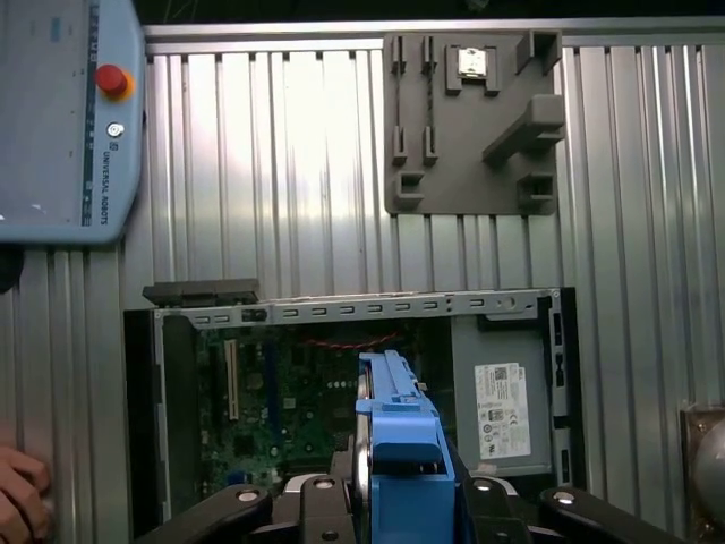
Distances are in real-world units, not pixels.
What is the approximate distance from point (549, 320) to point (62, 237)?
499 millimetres

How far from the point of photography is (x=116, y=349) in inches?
20.17

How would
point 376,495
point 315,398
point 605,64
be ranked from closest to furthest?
point 376,495 < point 315,398 < point 605,64

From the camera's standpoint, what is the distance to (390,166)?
1.741 ft

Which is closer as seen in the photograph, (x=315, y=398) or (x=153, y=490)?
(x=153, y=490)

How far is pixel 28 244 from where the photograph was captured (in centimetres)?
49.0

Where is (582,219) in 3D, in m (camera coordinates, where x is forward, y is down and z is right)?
(0.545, -0.071, 0.270)

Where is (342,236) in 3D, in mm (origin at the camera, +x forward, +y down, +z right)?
(529, -49, -23)

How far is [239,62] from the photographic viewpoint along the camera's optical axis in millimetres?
532

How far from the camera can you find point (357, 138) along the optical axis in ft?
1.757

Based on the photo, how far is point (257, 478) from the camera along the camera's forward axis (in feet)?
1.632

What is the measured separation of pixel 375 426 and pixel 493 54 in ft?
1.750

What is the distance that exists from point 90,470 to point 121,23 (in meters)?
0.505

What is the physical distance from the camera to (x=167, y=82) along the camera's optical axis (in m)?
0.528

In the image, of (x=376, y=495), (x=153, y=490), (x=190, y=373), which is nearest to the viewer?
(x=376, y=495)

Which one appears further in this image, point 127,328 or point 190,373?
point 190,373

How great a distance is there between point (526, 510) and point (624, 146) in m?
0.572

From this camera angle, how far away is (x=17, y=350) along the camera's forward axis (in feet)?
1.665

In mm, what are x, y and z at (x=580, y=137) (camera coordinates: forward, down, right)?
(550, -173, 270)

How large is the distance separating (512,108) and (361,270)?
0.267 meters

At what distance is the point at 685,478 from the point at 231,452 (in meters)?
0.543

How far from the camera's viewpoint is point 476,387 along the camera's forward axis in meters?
0.373

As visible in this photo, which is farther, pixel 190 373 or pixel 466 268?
pixel 466 268
